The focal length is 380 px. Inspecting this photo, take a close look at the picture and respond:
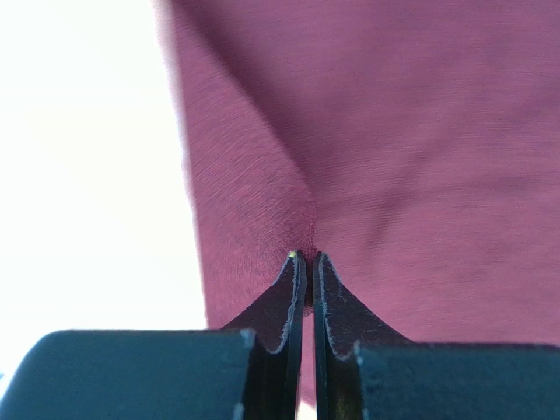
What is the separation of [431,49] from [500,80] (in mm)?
30

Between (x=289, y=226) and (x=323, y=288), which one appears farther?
(x=289, y=226)

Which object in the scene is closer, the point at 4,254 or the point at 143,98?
the point at 143,98

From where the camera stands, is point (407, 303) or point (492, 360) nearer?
point (492, 360)

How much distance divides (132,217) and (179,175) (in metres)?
0.037

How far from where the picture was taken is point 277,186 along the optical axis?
0.161 meters

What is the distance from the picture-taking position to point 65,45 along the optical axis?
0.170 metres

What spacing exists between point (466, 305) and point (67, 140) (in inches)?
8.30

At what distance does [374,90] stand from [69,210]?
0.164 m

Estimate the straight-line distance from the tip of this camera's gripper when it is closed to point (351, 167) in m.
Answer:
0.047

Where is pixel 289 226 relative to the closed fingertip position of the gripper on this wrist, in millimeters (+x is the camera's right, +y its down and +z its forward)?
(-8, -13, 13)

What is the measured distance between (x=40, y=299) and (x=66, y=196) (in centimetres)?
7.5

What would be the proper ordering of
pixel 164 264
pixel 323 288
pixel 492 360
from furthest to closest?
pixel 164 264 → pixel 323 288 → pixel 492 360

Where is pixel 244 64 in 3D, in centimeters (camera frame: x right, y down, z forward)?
(-1.4, -6.0, 15.8)

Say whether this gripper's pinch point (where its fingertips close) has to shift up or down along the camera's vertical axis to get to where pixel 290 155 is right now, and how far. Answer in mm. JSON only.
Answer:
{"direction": "up", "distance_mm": 45}

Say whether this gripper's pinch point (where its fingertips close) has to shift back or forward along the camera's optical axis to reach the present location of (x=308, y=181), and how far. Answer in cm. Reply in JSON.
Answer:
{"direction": "forward", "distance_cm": 2.4}

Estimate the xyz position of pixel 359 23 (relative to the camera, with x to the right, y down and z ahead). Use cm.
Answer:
(3.1, -7.2, 14.4)

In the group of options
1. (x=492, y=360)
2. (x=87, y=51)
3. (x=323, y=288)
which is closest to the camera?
(x=492, y=360)

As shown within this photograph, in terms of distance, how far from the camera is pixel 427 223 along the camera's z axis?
6.63 inches

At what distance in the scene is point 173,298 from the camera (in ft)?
0.706

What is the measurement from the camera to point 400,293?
18.6 centimetres

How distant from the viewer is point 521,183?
0.154m

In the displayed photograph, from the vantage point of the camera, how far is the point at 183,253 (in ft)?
0.662

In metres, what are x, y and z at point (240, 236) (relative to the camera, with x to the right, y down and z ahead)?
(-0.017, 0.012, 0.172)

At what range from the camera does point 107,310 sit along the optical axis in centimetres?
22.8

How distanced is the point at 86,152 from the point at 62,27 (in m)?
0.054

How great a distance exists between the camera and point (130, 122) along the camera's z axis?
0.178 metres
